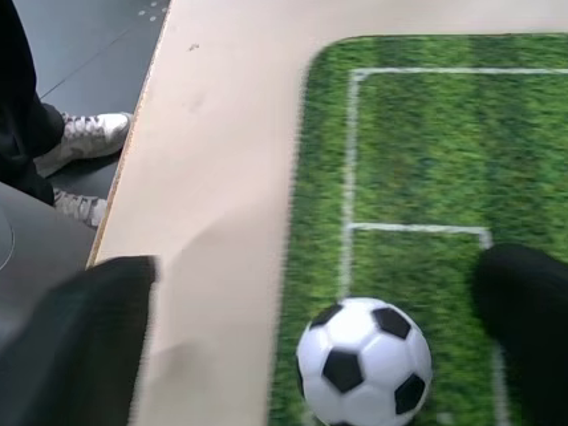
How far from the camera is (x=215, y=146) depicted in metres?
0.135

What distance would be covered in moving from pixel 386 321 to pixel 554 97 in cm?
8.4

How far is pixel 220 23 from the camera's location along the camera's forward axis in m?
0.163

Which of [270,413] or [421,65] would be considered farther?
[421,65]

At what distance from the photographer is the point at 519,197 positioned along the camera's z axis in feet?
0.385

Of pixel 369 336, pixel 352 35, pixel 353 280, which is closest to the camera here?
pixel 369 336

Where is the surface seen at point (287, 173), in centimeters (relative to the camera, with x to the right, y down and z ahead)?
(0.1, -1.0, 12.7)

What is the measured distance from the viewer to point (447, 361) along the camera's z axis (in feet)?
0.319

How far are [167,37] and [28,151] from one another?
32.72 inches

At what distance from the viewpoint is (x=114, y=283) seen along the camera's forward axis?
0.082 meters

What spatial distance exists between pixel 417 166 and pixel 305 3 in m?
0.072

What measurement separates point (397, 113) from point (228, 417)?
8.2cm

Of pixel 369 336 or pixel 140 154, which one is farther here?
pixel 140 154

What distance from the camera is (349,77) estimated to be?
140 mm

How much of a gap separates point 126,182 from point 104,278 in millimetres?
53

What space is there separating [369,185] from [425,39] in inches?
2.02

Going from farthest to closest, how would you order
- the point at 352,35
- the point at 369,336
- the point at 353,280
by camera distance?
1. the point at 352,35
2. the point at 353,280
3. the point at 369,336

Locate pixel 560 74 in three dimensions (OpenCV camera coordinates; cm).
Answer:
(7.2, -3.6, 13.5)

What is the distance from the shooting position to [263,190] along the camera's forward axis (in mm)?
125

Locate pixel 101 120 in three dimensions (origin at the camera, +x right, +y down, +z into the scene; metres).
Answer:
(-0.324, -0.165, 0.945)

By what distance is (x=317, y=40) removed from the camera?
152 millimetres

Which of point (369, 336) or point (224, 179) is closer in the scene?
point (369, 336)

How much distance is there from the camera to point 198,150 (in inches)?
5.29
